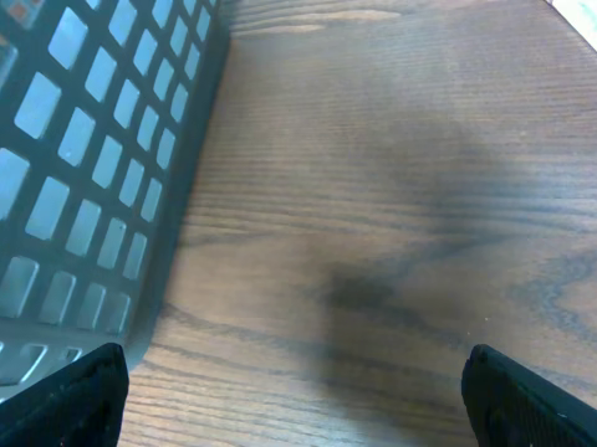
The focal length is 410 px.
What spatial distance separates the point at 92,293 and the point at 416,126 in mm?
213

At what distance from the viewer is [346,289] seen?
0.235 meters

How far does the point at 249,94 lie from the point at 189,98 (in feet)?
0.180

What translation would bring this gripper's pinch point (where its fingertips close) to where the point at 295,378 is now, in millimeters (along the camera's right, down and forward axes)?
(1, 52, 129)

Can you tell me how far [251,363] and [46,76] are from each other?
0.175 metres

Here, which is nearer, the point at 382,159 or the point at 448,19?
the point at 382,159

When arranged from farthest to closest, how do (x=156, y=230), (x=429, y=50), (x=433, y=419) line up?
(x=429, y=50), (x=156, y=230), (x=433, y=419)

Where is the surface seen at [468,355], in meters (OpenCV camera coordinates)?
(0.086, 0.068, 0.206)

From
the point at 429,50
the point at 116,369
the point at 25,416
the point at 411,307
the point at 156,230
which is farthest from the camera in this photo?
the point at 429,50

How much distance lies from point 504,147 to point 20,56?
246 mm

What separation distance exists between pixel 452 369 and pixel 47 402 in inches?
7.44

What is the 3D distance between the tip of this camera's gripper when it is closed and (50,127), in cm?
13.7

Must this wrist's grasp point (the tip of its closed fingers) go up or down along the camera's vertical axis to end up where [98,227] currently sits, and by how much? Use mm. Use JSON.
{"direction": "up", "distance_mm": 32}

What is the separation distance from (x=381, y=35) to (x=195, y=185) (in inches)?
6.96

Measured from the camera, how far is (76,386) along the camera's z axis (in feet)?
0.244

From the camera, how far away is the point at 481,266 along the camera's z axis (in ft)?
0.724

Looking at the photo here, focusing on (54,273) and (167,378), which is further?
(167,378)

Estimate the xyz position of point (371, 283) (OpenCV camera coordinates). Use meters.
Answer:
(0.042, 0.035, 0.233)

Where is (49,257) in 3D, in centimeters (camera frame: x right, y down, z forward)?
(-10.2, 1.4, 16.2)

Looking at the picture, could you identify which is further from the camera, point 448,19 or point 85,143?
point 448,19

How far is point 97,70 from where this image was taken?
0.603 feet

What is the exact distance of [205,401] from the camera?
0.232 metres

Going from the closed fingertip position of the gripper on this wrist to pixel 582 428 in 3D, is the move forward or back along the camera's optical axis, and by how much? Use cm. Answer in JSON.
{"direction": "back", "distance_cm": 3.6}

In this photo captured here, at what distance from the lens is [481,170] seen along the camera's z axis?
241 mm

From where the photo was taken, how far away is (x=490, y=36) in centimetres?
27.4

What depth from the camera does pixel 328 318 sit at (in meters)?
0.231

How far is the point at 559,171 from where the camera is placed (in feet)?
0.749
